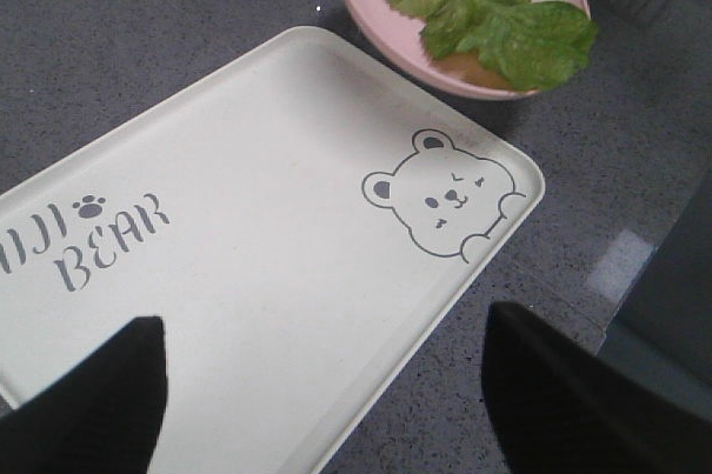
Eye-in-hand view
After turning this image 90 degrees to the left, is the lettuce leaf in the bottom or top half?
top
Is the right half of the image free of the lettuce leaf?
no
